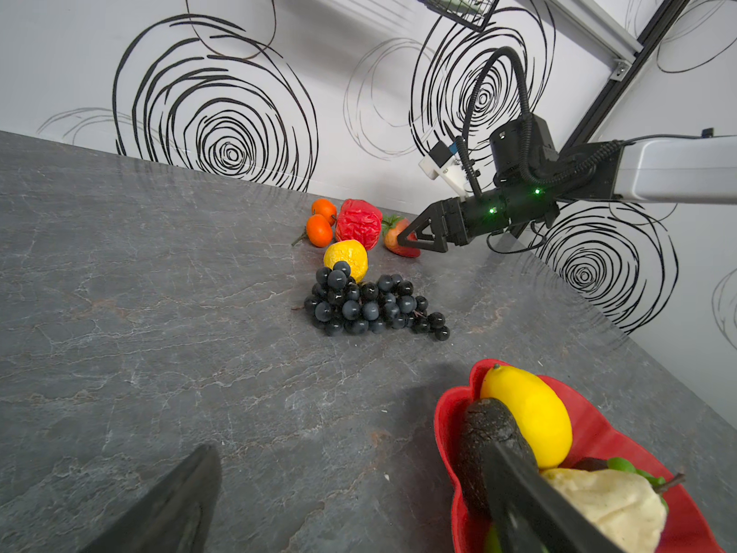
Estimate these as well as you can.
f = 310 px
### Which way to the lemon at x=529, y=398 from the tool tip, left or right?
The lemon at x=529, y=398? right.

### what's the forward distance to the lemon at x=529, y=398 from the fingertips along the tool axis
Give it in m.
Looks like 0.124 m.

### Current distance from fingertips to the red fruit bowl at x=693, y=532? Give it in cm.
The red fruit bowl at x=693, y=532 is 34.4 cm away.

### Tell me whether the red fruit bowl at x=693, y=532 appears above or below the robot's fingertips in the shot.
The red fruit bowl at x=693, y=532 appears below the robot's fingertips in the shot.

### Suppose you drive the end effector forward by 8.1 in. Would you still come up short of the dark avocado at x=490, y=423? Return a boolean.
false

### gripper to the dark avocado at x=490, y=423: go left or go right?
The answer is right.

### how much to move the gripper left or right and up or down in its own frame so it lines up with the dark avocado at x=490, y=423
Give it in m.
It's 0.100 m to the right and 0.103 m down in the gripper's frame.

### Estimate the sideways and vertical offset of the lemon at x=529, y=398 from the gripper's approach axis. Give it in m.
In the gripper frame, pointing the fingers straight at the lemon at x=529, y=398 calls for a shift of 0.146 m to the right and 0.109 m down.

